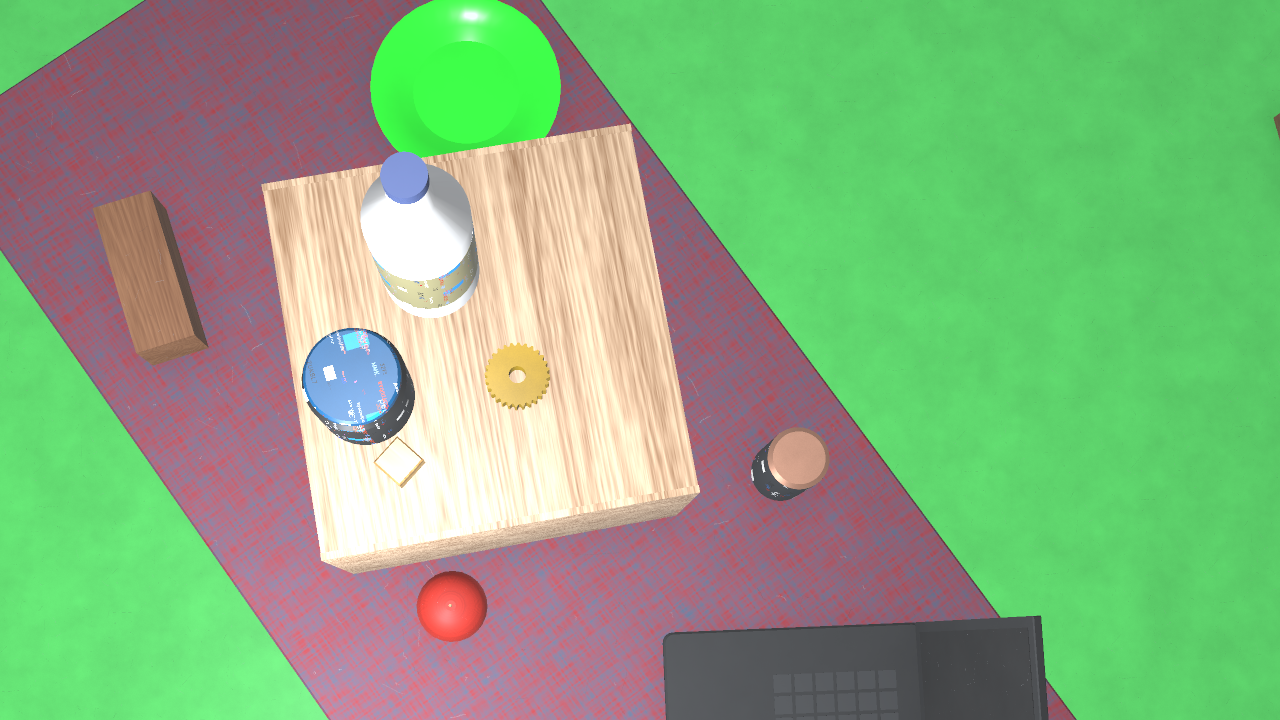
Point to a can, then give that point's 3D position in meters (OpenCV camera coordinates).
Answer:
(790, 464), at (0.127, 0.089, 1.592)

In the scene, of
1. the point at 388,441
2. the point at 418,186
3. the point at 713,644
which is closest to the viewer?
the point at 418,186

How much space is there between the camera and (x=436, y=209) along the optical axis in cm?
124.7

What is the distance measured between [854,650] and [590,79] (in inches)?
22.99

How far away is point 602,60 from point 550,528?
1.100 meters

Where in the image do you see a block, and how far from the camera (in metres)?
(399,462), 1.425 metres

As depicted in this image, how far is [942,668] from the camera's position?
1647 millimetres

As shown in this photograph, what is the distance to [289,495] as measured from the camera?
66.88 inches

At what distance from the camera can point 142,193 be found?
1660 mm

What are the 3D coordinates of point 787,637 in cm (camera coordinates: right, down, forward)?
(13.3, 25.0, 169.1)

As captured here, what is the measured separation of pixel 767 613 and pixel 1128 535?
0.919 m

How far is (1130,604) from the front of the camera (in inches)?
96.36

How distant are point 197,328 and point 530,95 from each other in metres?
0.374

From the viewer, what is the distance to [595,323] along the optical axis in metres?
1.477

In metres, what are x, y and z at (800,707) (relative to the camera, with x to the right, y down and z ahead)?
(0.144, 0.311, 1.682)

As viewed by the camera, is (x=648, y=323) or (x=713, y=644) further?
(x=713, y=644)

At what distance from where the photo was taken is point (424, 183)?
1.179 metres

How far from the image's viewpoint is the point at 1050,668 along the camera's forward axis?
7.970 feet

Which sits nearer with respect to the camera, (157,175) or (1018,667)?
(1018,667)
